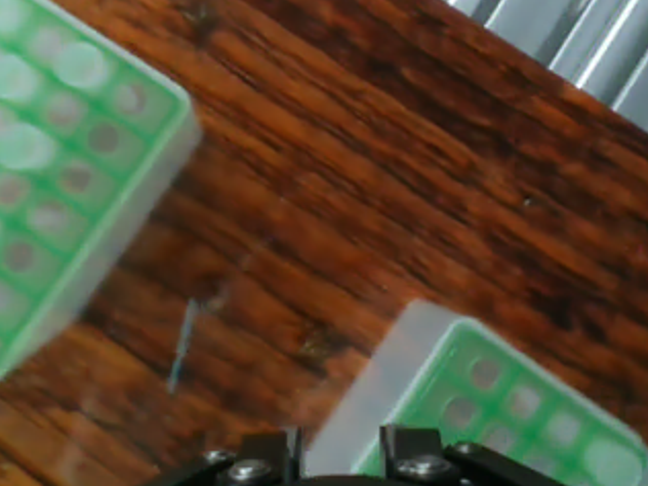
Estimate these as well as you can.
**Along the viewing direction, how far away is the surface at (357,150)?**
18.5 in

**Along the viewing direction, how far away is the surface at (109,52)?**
12.9 in

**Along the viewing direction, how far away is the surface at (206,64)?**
18.3 in

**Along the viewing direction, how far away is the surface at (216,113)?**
18.4 in

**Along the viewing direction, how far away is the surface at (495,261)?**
18.7 in

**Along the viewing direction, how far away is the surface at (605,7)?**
18.8 in

